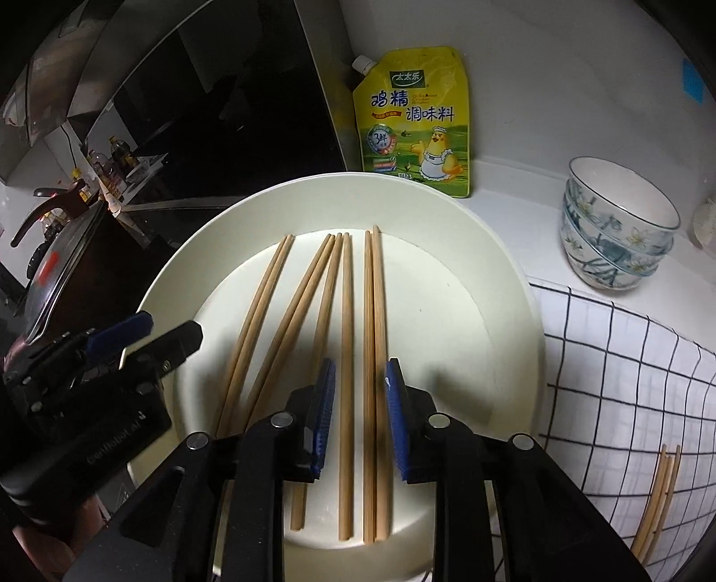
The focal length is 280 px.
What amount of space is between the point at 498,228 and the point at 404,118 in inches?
6.10

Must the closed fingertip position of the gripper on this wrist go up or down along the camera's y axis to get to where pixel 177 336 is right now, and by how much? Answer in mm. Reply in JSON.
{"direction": "up", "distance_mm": 20}

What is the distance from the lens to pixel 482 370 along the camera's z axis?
0.532 feet

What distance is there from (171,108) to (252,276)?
1.000ft

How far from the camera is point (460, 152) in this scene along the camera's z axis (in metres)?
0.25

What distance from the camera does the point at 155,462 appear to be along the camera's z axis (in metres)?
0.13

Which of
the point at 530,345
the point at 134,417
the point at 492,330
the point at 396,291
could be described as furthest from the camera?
the point at 396,291

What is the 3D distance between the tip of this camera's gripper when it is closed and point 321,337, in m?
0.07

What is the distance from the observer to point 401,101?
22.9 cm

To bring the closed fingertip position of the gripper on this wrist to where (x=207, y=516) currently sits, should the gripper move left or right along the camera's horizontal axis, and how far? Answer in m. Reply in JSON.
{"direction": "left", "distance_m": 0.037}

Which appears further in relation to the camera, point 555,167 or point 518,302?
point 555,167

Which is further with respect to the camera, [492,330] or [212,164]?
[212,164]

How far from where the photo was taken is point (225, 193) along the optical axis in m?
0.37

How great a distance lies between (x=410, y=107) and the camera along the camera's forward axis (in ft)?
0.77

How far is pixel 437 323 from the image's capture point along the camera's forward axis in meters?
0.19

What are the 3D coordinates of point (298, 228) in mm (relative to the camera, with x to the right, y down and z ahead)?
(-59, -73, 253)

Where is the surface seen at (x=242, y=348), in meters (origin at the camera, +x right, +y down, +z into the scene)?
(-0.092, 0.034, 0.202)

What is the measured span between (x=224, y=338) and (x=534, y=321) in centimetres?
22.7

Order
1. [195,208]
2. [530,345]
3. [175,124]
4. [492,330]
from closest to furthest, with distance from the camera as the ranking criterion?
[530,345] → [492,330] → [175,124] → [195,208]

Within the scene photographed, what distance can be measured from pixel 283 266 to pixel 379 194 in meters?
0.11

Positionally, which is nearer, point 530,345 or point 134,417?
point 134,417

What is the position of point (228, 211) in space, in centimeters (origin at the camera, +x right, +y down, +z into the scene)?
(-11.9, -8.5, 22.1)

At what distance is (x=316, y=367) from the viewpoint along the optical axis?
18.4 centimetres

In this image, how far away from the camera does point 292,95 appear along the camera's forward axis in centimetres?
20.2

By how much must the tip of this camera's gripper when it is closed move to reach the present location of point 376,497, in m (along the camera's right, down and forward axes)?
(0.009, 0.076, 0.003)

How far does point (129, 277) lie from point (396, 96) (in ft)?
1.11

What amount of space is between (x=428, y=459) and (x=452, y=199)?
16.0cm
